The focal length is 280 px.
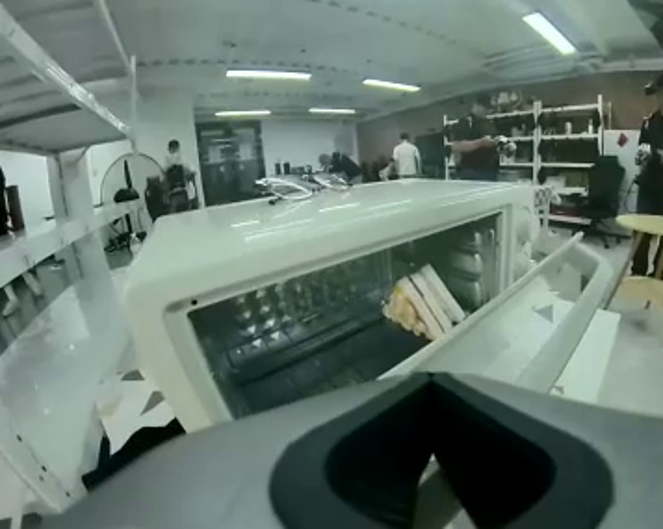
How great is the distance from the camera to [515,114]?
10.989ft

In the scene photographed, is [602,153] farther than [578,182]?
No

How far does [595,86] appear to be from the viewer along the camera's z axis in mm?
2316

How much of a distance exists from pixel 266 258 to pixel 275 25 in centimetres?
402.2

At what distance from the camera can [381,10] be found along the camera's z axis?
244.8 cm

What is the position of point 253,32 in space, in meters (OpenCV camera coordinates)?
(-1.204, -2.868, 3.017)

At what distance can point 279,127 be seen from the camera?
515.2 centimetres

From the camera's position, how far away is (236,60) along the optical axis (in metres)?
3.877

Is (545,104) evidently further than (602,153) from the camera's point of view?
Yes

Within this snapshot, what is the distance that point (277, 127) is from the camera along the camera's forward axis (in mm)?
5154

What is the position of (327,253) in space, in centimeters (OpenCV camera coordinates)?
(-0.2, -0.7, 17.8)

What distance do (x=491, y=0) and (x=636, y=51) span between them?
234.2 centimetres

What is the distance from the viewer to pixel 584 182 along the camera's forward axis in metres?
2.765

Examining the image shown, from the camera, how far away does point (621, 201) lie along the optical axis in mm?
2203

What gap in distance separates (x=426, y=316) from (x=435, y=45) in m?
4.562

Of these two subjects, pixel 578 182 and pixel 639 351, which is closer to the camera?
pixel 639 351

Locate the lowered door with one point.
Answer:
(545,312)

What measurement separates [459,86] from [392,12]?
7.551ft

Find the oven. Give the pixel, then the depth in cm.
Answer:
(201, 270), 14.6 cm
